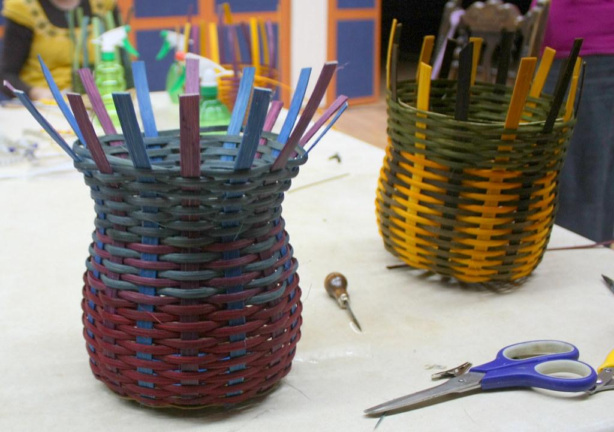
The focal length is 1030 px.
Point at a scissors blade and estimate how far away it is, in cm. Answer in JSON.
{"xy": [431, 392], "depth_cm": 95.5}
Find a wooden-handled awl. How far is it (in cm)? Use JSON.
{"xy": [340, 293], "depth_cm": 114.4}
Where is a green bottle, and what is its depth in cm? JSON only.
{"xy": [111, 68], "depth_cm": 176.9}
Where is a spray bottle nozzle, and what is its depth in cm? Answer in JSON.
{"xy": [116, 41], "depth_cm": 176.9}
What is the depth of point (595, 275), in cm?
121.4
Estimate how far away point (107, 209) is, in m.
0.893
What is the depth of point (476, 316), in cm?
111.8
